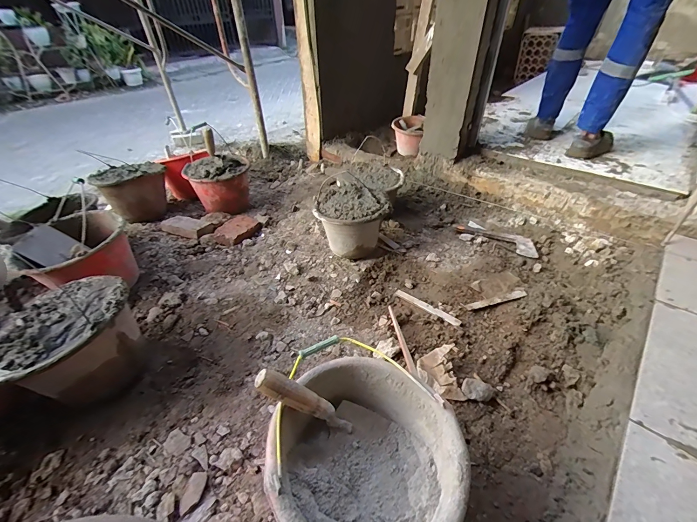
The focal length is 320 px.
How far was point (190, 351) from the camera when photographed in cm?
85.4

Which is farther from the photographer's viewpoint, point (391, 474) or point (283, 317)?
point (283, 317)

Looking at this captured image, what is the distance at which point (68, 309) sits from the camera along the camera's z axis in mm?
689

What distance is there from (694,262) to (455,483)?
3.433 ft

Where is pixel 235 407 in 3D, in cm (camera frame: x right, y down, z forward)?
(-25.5, 33.1, 71.9)

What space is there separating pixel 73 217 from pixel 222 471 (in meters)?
0.92

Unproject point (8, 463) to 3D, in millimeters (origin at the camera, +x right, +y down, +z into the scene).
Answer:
(-721, 429, 677)

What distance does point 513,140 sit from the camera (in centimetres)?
152.2

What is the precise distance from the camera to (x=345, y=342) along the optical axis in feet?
2.75

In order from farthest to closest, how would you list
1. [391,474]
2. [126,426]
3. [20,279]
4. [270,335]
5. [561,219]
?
[561,219]
[20,279]
[270,335]
[126,426]
[391,474]

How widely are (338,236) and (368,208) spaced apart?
0.421 ft

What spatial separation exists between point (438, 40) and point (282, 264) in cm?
106.2

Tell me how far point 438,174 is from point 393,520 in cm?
136.6

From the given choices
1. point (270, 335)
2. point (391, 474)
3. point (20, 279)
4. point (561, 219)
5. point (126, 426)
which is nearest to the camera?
point (391, 474)

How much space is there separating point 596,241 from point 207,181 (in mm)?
1467

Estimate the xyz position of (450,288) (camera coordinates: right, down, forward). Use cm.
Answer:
(31.3, 8.5, 97.6)

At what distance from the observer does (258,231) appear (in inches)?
52.40

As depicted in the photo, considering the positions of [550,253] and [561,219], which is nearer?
[550,253]

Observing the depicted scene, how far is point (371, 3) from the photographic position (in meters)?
1.76

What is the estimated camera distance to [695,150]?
1329mm

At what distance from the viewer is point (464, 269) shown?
1.04m

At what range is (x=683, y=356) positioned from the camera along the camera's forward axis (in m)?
0.69

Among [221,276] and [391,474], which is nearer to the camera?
[391,474]
